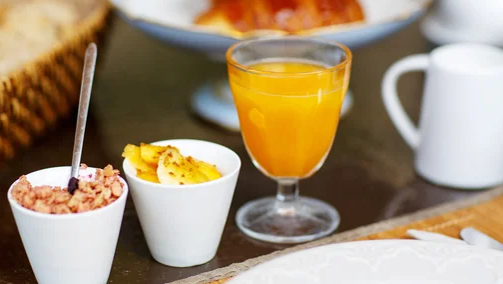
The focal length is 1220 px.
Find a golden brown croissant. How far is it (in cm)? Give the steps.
Location: (283, 8)
Opposite edges: (198, 18), (357, 2)
Size in pixels = √((357 - 198)² + (18 - 2)²) = 160 px
Real size ≈ 12.3 cm
Depth = focal length × real size / size in pixels = 1220 × 12.3 / 160 = 93.8 cm
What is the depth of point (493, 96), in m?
0.81
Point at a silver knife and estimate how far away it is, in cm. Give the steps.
Location: (432, 236)
Opposite edges: (406, 232), (465, 242)
Size in pixels = √((465 - 406)² + (242 - 232)²) = 60 px
Real size ≈ 3.7 cm
Depth = focal length × real size / size in pixels = 1220 × 3.7 / 60 = 75.2 cm
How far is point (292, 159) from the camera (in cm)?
76.9
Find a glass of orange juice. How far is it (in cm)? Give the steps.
Location: (287, 128)
Opposite edges: (287, 242), (289, 36)
Size in pixels = √((289 - 287)² + (242 - 36)²) = 206 px
Real size ≈ 12.9 cm
Depth = focal length × real size / size in pixels = 1220 × 12.9 / 206 = 76.4 cm
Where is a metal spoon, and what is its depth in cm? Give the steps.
Location: (83, 115)
Opposite edges: (71, 193), (93, 43)
Size in pixels = √((93 - 71)² + (193 - 43)²) = 152 px
Real size ≈ 9.1 cm
Depth = focal length × real size / size in pixels = 1220 × 9.1 / 152 = 73.0 cm
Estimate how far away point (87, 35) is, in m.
0.93
